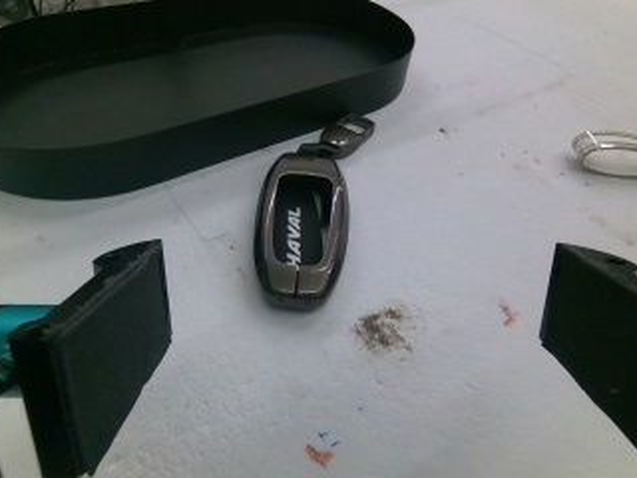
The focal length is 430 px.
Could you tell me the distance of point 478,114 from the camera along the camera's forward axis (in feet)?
0.970

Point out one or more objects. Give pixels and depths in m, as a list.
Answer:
- dark car key fob (303, 230): 0.195 m
- black oval tray (168, 94): 0.279 m

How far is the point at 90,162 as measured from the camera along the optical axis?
0.197m

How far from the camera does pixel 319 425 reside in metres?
0.147

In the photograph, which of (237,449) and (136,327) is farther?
(237,449)

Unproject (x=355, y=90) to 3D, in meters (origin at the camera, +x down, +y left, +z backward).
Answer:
(-0.090, -0.022, -0.262)

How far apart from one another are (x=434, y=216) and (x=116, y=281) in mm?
176

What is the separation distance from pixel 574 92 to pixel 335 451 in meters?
0.323

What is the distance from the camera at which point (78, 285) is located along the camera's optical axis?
17.7cm

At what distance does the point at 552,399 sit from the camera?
16.0 centimetres

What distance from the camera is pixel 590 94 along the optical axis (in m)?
0.330

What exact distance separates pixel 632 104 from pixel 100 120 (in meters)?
0.372

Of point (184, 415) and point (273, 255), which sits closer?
point (184, 415)

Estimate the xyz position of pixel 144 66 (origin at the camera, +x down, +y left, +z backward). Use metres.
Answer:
(-0.121, 0.123, -0.301)

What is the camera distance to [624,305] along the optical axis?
7.5 cm

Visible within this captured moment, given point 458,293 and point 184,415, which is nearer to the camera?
point 184,415

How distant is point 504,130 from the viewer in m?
0.285

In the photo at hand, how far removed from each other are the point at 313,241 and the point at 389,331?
1.96 inches
